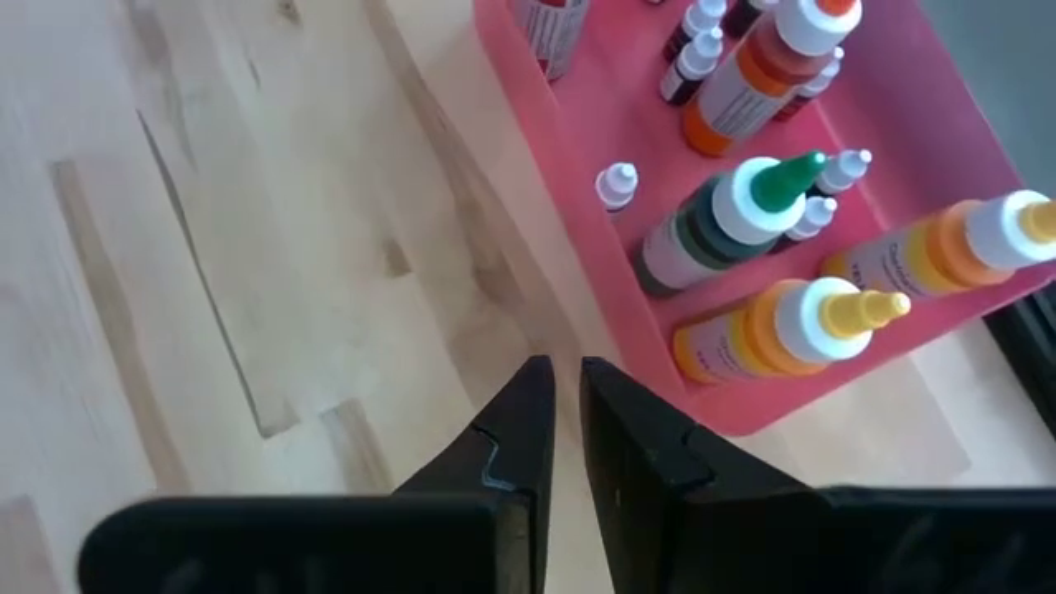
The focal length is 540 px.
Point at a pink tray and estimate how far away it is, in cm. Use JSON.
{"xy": [596, 121], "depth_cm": 28.5}
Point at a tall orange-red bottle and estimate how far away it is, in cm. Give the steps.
Pixel: (782, 55)
Edge pixels: (742, 39), (794, 91)
Apparent size = √((794 − 742)² + (91 − 39)²) = 74 px
Physical size ≈ 3.1 cm
Depth = focal length × physical size ÷ apparent size = 540 × 3.1 ÷ 74 = 22.6 cm
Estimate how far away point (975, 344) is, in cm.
29.0
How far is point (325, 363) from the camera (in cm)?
24.1
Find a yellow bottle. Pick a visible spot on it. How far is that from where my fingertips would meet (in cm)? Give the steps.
Where the fingertips would meet: pixel (577, 386), depth ≈ 10.9 cm
Yellow bottle: pixel (801, 327), depth ≈ 17.3 cm
Ahead = object depth − fingertip depth = 17.3 − 10.9 = 6.4 cm
Right of the fingertips ≈ 7.9 cm
Down from the fingertips ≈ -0.8 cm
Straight-line distance = √(ahead² + right² + down²) = √(6.4² + 7.9² + (-0.8)²) = 10.2 cm
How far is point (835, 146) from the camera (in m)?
0.302
